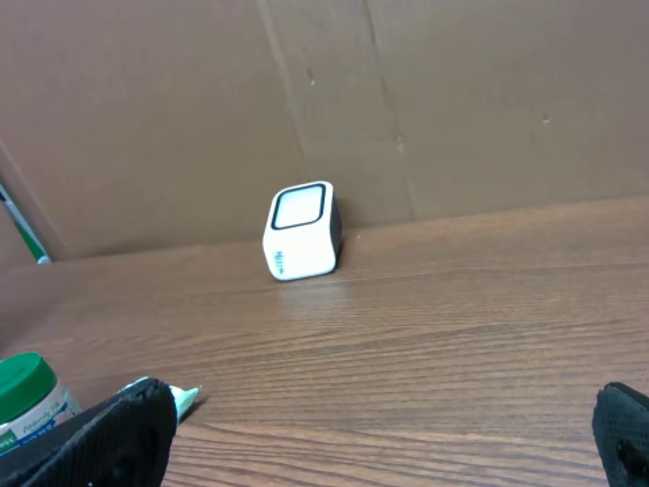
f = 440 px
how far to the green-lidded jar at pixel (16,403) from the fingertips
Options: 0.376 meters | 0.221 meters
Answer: 0.376 meters
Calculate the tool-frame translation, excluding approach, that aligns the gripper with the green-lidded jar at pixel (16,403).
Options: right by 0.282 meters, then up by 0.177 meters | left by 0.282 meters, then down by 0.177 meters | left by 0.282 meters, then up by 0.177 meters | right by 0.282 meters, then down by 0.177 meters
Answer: left by 0.282 meters, then down by 0.177 meters
